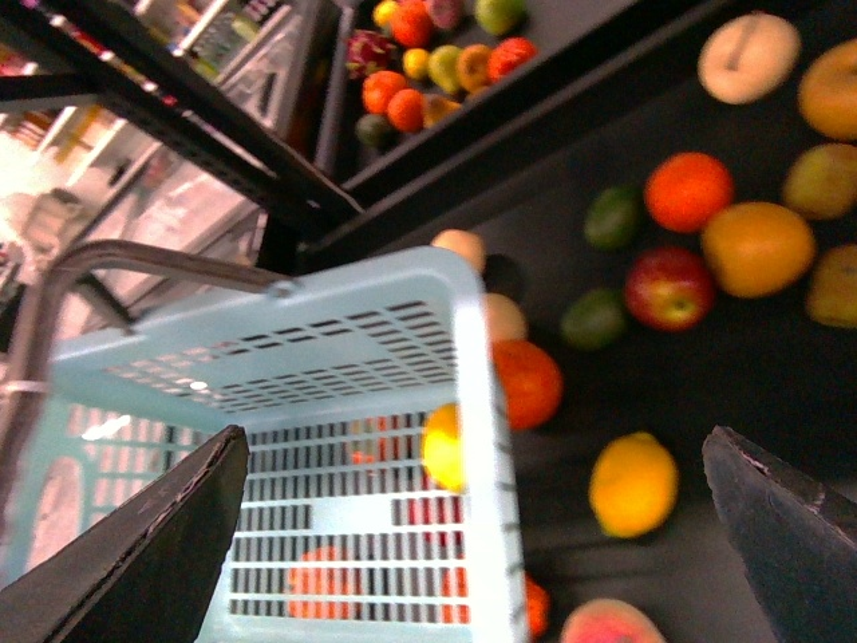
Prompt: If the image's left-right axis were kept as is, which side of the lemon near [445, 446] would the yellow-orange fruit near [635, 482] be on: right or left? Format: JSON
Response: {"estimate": "right"}

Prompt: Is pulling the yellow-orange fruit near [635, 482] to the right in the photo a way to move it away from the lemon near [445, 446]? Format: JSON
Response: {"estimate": "yes"}

